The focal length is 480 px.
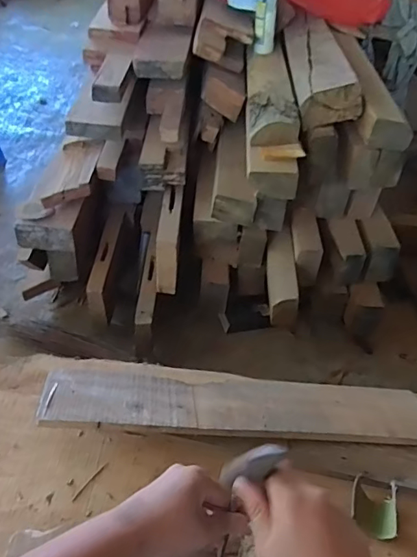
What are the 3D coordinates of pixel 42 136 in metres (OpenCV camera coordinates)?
(-0.729, -0.617, 2.175)

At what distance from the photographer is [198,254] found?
4.403ft

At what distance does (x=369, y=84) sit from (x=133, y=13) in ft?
2.277

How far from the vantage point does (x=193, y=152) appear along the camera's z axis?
56.66 inches

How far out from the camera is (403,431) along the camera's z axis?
2.329 feet

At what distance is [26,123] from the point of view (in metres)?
2.210

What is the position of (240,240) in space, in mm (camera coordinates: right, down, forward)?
(83, -98, 1277)

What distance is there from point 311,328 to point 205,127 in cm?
63.8

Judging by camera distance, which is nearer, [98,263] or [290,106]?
[290,106]

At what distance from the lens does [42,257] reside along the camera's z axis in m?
1.356

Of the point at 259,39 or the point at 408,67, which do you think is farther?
the point at 408,67

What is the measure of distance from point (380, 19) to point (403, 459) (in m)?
1.428

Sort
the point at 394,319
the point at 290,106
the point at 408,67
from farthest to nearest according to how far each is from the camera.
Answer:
the point at 408,67 → the point at 394,319 → the point at 290,106

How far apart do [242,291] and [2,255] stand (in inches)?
32.27

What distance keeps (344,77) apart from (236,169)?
0.320 m

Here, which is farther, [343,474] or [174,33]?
[174,33]

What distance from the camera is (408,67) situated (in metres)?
1.652

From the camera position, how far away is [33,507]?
0.593 m

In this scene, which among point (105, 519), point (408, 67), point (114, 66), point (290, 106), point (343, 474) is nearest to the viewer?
point (105, 519)

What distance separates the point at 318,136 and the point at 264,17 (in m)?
0.432

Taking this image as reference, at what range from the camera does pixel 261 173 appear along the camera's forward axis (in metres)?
1.138

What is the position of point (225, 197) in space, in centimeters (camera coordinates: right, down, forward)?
(4.0, -19.1, 117.7)

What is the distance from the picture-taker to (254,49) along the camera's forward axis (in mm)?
1450
